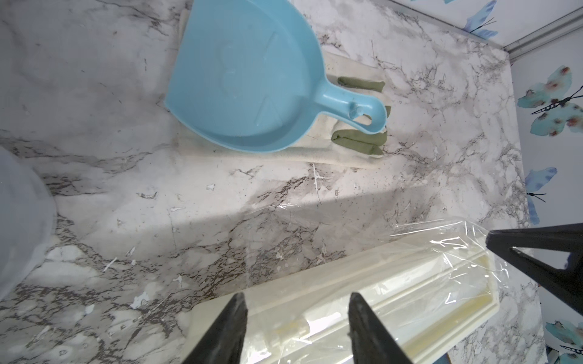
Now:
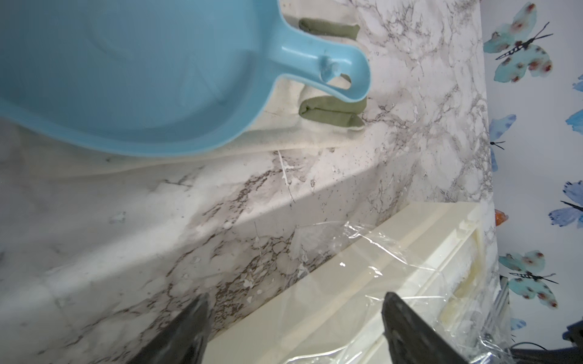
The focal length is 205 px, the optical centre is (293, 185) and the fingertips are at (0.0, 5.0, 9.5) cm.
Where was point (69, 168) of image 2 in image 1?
[195, 152]
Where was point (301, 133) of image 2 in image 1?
[331, 153]
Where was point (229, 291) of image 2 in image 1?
[266, 257]
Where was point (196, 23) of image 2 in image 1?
[272, 78]
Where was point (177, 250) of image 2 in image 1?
[238, 216]
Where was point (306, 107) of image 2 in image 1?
[337, 135]
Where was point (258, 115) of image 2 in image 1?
[302, 136]
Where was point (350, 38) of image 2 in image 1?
[376, 91]
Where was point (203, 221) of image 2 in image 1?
[257, 201]
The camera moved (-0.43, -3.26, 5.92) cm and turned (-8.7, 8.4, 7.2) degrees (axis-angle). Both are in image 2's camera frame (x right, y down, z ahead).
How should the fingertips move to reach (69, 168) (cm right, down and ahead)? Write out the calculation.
In image 1: (195, 152)
Lens distortion: small
Without the rotation = (195, 152) rotated by (8.7, -8.4, -7.2) degrees = (145, 131)
Parallax in x = 145 - 69 = 76 px
Pixels from centre = 145 - 293 = -148 px
Depth = (focal length * move right - pixels from centre * move ahead) / parallax = (205 * (-0.43) - (-148) * 5.92) / 76 = (-88.15 - (-876.16)) / 76 = 788.01 / 76 = 10.4 cm
Right of the camera = (x - centre x) * depth / focal length = (69 - 293) * 10.4 / 205 = -11.4 cm
Down from the camera = (y - centre y) * depth / focal length = (168 - 185) * 10.4 / 205 = -0.9 cm
From the fingertips = (right, down, depth) - fingertips = (-11.4, -0.9, 10.4) - (0.0, 5.0, 9.5) = (-11.4, -5.9, 0.9) cm
Would the fingertips close on that exact spot? no
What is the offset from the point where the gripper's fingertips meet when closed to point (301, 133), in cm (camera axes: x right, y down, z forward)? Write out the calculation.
In image 1: (331, 153)
Lens distortion: small
Without the rotation = (331, 153) rotated by (8.7, -8.4, -7.2) degrees = (295, 118)
Parallax in y = 118 - 133 = -15 px
Pixels from centre = 118 - 185 = -67 px
Depth = (focal length * move down - pixels from centre * move ahead) / parallax = (205 * (-3.26) - (-67) * 5.92) / (-15) = (-668.3 - (-396.64)) / (-15) = -271.66 / (-15) = 18.1 cm
Right of the camera ~ 0.7 cm
Down from the camera ~ -4.3 cm
From the fingertips = (right, down, depth) - fingertips = (0.7, -4.3, 18.1) - (0.0, 5.0, 9.5) = (0.7, -9.3, 8.6) cm
Would the fingertips close on that exact spot? no
